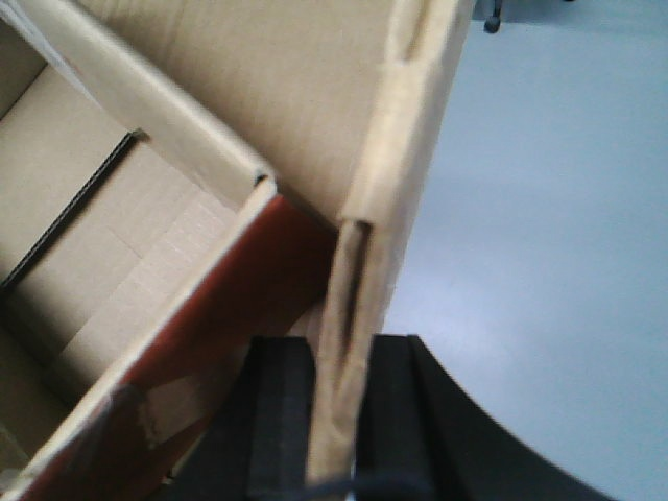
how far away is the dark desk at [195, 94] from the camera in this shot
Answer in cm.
Not visible

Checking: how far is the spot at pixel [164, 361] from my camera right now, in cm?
11.5

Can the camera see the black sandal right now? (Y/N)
N

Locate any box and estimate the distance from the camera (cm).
[386, 199], 8.4 cm

